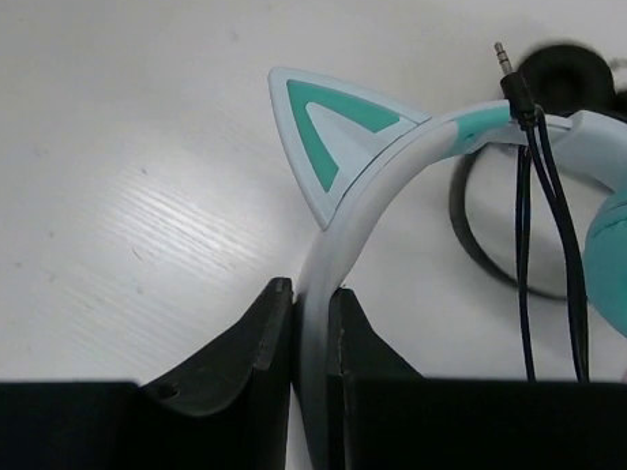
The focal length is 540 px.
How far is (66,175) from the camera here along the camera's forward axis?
1.191ft

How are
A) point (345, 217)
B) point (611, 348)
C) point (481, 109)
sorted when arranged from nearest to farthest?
point (345, 217)
point (481, 109)
point (611, 348)

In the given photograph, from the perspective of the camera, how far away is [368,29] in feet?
1.283

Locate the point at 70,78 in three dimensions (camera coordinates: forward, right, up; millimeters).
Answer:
(369, -165, 107)

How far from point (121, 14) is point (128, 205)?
13.4cm

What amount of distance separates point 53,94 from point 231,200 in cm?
13.9

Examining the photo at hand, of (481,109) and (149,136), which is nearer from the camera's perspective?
(481,109)

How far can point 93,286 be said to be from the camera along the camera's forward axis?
35.9cm

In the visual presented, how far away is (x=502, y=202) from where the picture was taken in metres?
0.389

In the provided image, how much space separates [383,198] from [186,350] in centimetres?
25.2

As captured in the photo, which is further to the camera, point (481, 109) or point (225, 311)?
point (225, 311)

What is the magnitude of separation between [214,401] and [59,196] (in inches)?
13.11

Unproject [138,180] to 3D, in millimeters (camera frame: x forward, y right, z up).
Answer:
(367, -118, 37)

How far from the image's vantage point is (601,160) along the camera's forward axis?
18.9cm

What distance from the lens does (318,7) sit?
0.389 meters

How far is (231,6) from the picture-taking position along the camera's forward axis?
383 millimetres

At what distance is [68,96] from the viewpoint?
0.368m

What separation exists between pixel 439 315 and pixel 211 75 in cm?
23.3

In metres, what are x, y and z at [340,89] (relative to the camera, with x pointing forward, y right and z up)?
(0.165, 0.008, 0.045)

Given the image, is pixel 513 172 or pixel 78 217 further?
pixel 513 172

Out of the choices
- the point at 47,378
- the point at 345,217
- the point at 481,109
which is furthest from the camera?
the point at 47,378

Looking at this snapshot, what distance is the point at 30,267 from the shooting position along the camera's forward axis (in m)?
0.356

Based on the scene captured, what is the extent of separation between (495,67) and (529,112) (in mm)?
246
